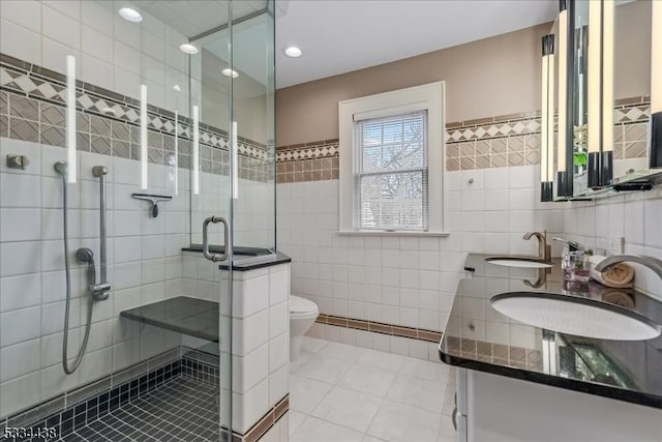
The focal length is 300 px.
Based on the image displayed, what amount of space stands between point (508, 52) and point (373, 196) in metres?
1.43

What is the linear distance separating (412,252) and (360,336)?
0.89 m

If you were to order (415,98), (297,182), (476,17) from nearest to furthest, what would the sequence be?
(476,17), (415,98), (297,182)

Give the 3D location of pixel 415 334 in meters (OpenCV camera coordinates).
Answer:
(0.69, 0.93, 2.43)

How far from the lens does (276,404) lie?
1418 millimetres

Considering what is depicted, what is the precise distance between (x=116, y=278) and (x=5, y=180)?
653 millimetres

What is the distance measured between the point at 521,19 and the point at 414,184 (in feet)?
4.27

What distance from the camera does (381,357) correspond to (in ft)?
8.00

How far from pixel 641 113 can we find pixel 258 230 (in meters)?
1.55

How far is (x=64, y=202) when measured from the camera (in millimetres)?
1464

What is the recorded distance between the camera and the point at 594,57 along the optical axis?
106cm

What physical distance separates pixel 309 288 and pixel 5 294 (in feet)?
6.64

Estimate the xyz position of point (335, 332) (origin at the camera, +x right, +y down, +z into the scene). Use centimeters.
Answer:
(4, 103, 276)

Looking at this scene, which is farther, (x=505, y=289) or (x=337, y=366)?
(x=337, y=366)

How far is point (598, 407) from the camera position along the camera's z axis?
54cm

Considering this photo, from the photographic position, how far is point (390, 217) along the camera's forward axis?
2.56 m

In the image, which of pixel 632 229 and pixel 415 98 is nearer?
pixel 632 229

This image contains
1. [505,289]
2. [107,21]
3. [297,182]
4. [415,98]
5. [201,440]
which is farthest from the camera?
[297,182]

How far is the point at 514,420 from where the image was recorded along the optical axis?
602mm

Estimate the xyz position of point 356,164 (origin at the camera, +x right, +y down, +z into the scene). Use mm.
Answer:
(227, -510, 2680)

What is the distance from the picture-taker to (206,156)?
6.51 ft

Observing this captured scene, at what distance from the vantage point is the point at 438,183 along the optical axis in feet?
7.75

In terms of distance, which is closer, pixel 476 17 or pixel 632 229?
pixel 632 229
